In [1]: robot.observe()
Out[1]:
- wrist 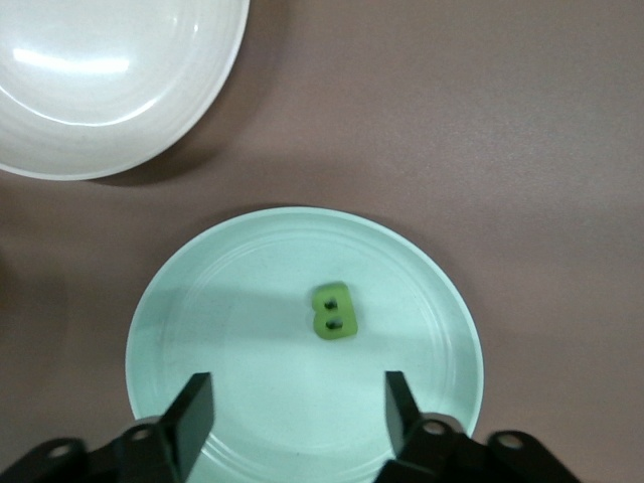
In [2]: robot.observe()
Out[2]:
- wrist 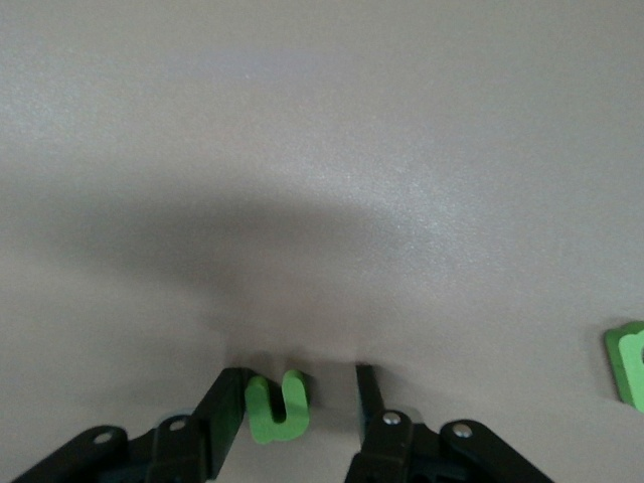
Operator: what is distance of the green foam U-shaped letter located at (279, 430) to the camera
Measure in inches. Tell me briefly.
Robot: 6 inches, roughly.
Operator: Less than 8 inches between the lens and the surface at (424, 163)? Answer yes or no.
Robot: yes
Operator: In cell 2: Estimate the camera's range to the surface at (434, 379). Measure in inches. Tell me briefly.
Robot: About 6 inches.
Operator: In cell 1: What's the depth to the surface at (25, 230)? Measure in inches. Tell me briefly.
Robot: Roughly 9 inches from the viewpoint.
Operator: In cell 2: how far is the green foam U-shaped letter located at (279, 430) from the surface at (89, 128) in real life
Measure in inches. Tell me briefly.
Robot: Roughly 5 inches in a straight line.
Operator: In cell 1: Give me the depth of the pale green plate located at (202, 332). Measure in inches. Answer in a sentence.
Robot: It's about 9 inches away.
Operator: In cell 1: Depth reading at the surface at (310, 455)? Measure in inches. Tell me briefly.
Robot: 10 inches or so.
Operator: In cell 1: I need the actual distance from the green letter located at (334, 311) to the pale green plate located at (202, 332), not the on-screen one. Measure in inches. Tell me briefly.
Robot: Around 3 inches.
